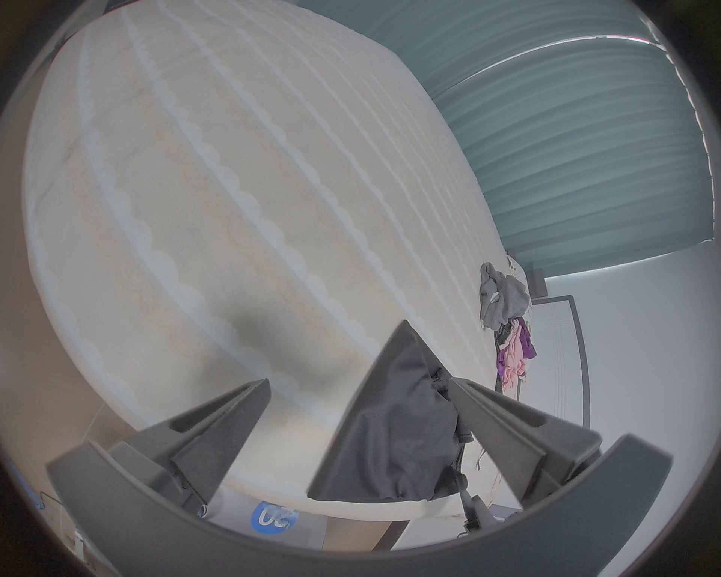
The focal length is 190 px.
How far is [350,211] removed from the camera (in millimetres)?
204

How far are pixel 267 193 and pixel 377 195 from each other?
146 mm

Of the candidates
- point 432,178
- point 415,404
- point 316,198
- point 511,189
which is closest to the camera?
point 316,198

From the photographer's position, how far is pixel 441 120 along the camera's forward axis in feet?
2.542

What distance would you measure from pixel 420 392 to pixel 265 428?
17.2cm

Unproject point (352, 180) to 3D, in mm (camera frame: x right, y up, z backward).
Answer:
(-9, 128, -213)

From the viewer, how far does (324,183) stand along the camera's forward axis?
0.185m

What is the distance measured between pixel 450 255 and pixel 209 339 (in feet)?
1.319

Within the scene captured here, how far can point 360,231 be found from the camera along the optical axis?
211mm

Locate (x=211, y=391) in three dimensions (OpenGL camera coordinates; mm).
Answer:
(-94, -66, -97)

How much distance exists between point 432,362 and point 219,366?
0.817ft

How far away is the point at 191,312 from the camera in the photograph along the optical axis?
0.098 meters

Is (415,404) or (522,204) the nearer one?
(415,404)

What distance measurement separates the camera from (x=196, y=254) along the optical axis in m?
0.104

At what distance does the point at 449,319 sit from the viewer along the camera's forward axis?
0.328 metres

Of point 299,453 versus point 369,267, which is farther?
point 369,267

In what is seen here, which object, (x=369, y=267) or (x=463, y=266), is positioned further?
(x=463, y=266)

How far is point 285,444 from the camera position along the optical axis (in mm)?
121

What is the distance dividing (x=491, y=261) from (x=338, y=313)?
0.775m

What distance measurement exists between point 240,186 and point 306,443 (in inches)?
8.43

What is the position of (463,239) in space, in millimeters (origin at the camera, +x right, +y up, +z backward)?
(271, 131, -462)

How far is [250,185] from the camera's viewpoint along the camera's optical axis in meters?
0.134

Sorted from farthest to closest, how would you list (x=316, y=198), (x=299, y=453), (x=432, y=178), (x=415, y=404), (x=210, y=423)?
1. (x=432, y=178)
2. (x=415, y=404)
3. (x=316, y=198)
4. (x=299, y=453)
5. (x=210, y=423)
